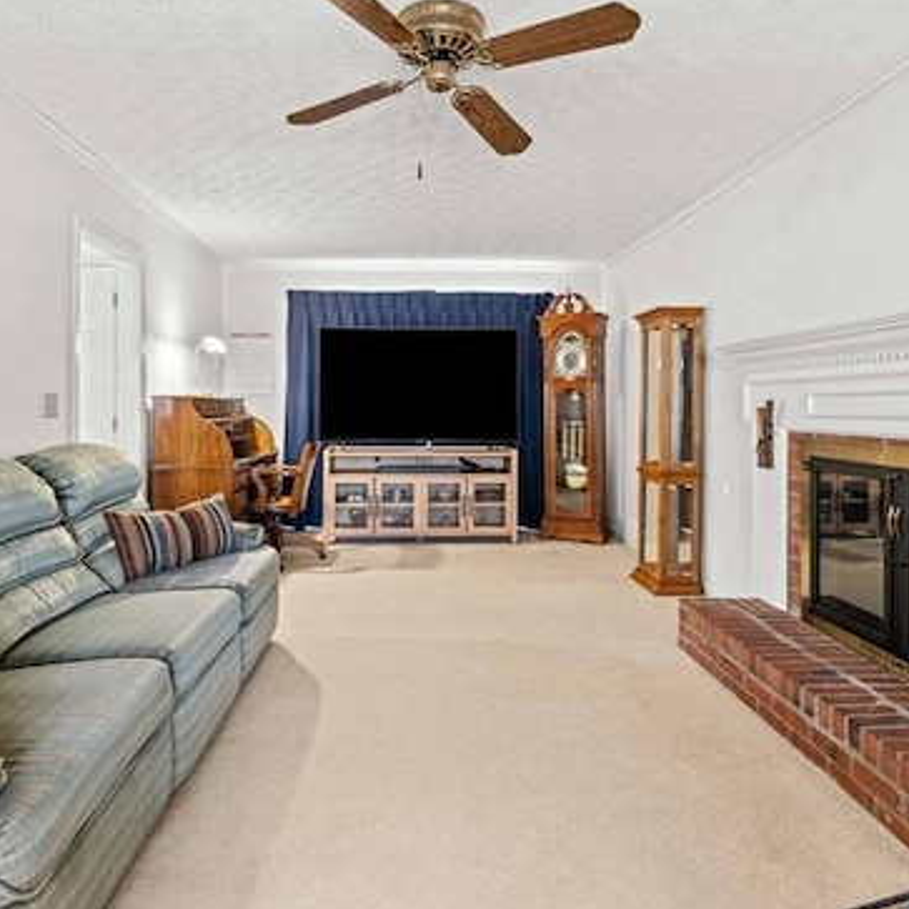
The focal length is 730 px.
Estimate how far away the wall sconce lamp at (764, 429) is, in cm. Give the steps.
Endpoints: (766, 399), (765, 469)
True span ≈ 34.4 cm
Apparent span = √((766 - 765)² + (469 - 399)²) = 70 px
Distance from the camera = focal length · true span / apparent span = 730 · 34.4 / 70 = 358.7 cm
